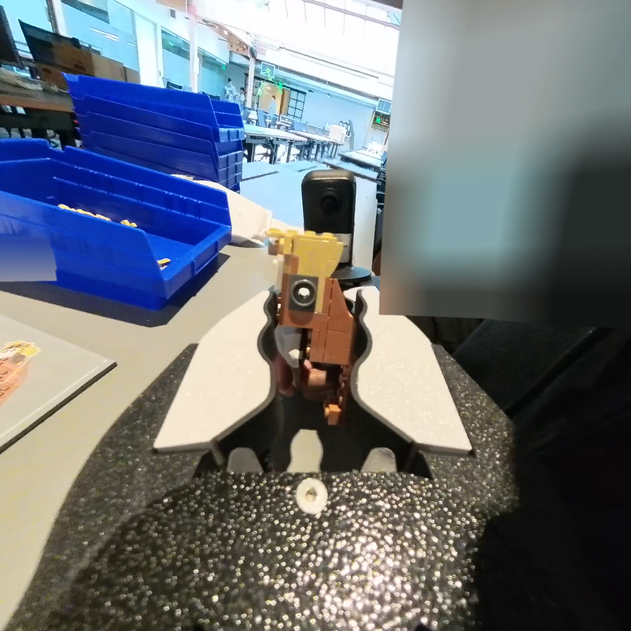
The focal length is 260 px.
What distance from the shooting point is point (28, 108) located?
1445mm

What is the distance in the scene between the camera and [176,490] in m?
0.049

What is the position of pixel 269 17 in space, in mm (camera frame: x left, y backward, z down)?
(833, -4845, -5446)

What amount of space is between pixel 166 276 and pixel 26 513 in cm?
20.4

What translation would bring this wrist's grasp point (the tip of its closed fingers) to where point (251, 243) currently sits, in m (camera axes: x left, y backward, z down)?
(0.129, -0.392, -0.136)

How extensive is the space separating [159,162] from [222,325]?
2.170 feet

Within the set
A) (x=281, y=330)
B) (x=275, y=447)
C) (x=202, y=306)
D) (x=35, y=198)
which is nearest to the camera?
(x=281, y=330)

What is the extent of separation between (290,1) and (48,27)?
4152 mm

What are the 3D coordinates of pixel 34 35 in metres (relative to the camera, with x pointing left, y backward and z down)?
(1.945, -1.834, -1.941)

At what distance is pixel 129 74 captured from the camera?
2.070 meters

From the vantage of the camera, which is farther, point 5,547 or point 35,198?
point 35,198

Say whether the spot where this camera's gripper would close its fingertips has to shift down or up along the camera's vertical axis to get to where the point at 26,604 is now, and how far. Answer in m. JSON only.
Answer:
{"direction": "down", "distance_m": 0.054}

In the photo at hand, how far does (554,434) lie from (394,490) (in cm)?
20.1

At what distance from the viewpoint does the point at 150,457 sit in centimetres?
5.9

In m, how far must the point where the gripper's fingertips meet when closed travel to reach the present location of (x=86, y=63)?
2.907

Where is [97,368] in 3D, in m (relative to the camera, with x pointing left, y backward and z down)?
(0.189, -0.230, 0.046)

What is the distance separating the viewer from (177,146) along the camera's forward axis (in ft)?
1.837

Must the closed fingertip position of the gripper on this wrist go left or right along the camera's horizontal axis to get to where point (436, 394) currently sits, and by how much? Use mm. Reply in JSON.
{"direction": "right", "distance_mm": 35}

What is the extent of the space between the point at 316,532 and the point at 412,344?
0.208ft

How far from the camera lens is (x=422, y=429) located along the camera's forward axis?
0.065m

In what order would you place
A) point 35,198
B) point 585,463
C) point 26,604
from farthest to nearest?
point 35,198
point 585,463
point 26,604

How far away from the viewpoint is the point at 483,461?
5.8 centimetres

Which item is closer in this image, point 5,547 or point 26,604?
point 26,604

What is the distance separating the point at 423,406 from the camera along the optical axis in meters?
0.070

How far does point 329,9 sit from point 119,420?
712.3cm

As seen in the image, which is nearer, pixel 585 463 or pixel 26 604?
pixel 26 604

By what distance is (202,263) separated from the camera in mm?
364
